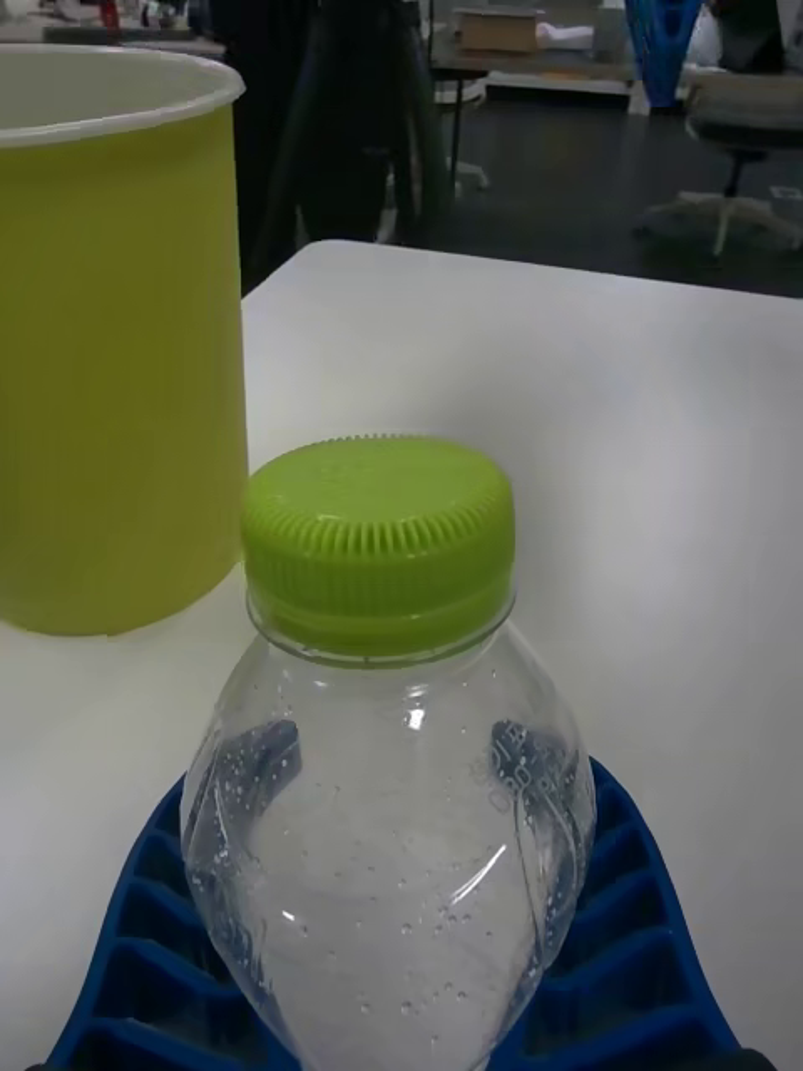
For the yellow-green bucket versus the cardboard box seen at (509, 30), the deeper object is the cardboard box.
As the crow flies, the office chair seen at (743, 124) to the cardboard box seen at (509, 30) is 105 centimeters.
